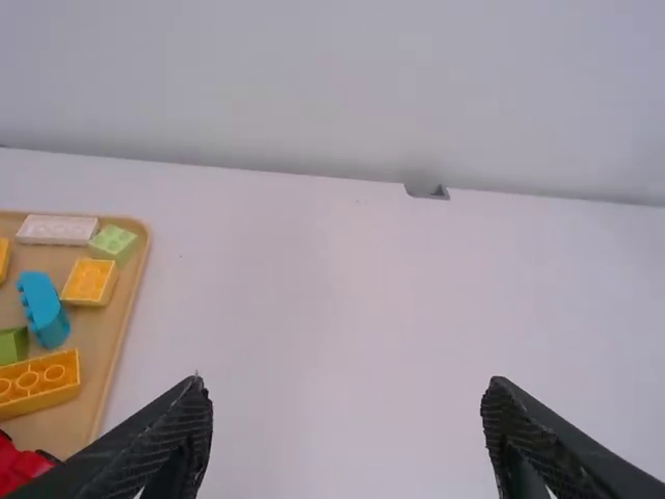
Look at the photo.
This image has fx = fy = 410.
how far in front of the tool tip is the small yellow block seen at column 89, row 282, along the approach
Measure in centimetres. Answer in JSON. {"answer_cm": 24}
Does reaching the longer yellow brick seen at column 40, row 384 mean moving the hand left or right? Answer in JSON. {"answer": "left"}
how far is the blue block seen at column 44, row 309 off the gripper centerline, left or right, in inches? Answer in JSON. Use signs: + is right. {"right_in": -9}
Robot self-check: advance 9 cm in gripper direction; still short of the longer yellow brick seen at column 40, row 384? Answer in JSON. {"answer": true}
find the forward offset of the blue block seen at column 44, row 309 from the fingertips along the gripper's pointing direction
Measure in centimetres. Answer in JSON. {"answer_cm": 19}
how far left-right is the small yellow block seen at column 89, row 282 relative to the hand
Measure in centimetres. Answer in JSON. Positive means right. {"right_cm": -22}
